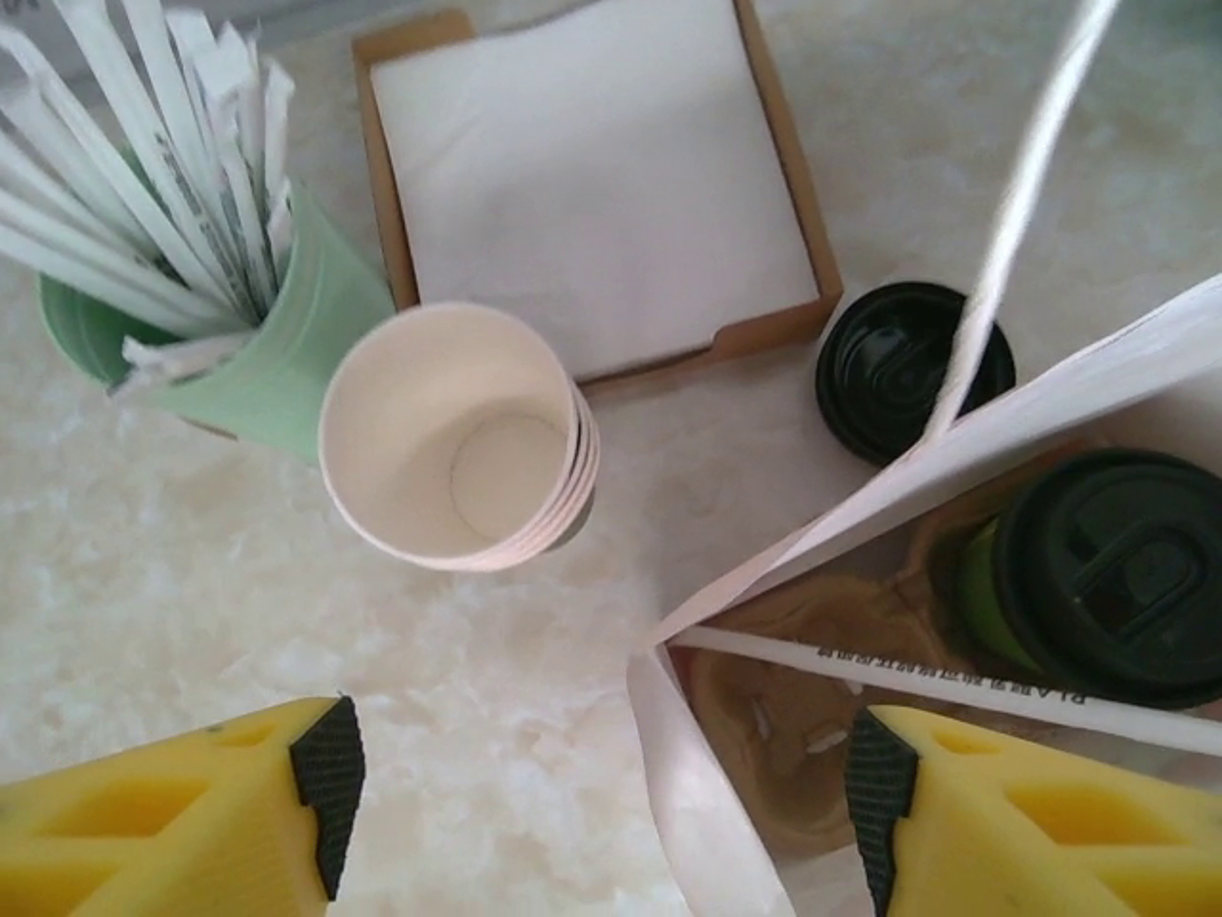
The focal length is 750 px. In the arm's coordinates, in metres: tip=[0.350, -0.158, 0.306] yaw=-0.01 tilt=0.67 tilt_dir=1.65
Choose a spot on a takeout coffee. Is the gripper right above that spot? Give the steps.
Takeout coffee: at (1104, 575)
Spot straight below the gripper: (643, 656)
Error right in the picture ~ 0.154 m
Error up in the picture ~ 0.032 m
Picture right, in the arm's axes = (cos(yaw), sin(yaw)) = (cos(-0.01), sin(-0.01)) = (1.000, -0.010)
Picture up, in the arm's axes = (-sin(yaw), cos(yaw)) = (0.010, 1.000)
Move = error right * picture right + error up * picture up = 0.154 * (1.000, -0.010) + 0.032 * (0.010, 1.000) = (0.154, 0.030) m
Target = tip + move = (0.350, -0.158) + (0.154, 0.030) = (0.504, -0.128) m
Length of the move = sqrt(0.154**2 + 0.030**2) = 0.157 m
Lined up (within 0.02 m)? 0.157 >= 0.02, so no
